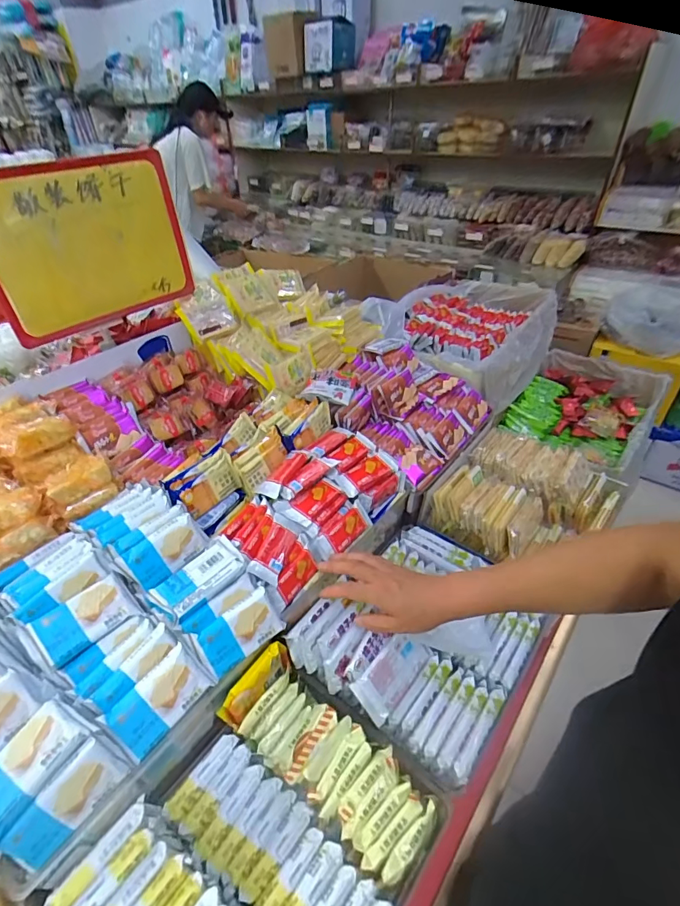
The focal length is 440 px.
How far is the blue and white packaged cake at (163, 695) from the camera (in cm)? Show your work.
Endpoints: (118, 743), (197, 664)
Real size ≈ 11.0 cm
Size in pixels = √((197 − 118)² + (743 − 664)²) = 112 px
Distance = focal length × real size / size in pixels = 440 × 11.0 / 112 = 43.2 cm
